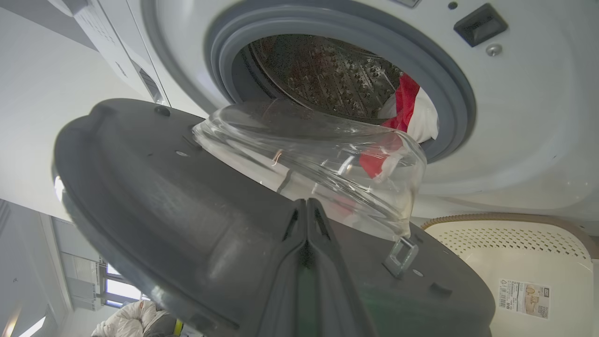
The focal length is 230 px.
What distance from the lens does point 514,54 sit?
4.69 inches

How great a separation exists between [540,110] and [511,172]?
11.6 cm

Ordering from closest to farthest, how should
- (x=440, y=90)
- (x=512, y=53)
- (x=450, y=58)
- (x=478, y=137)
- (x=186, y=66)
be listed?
1. (x=512, y=53)
2. (x=450, y=58)
3. (x=440, y=90)
4. (x=478, y=137)
5. (x=186, y=66)

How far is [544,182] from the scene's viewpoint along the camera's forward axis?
21.4 cm

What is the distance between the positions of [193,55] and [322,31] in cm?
16.1

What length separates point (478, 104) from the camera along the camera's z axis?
0.560 ft

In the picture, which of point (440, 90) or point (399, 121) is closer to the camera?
point (440, 90)

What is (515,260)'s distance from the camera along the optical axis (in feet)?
1.333

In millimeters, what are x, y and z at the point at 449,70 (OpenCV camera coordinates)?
(102, -67, 151)

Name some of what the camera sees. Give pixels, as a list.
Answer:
- steel drum (323,70)

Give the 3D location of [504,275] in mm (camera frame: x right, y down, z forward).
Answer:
(385, 197, 416)

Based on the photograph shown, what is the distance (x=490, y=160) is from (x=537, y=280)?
309mm

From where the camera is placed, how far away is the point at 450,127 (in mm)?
215

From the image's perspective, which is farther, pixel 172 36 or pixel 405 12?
pixel 172 36

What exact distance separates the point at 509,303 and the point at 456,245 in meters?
0.124

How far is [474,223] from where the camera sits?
15.66 inches

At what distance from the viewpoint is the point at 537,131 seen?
0.542 feet

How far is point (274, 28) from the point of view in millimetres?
170
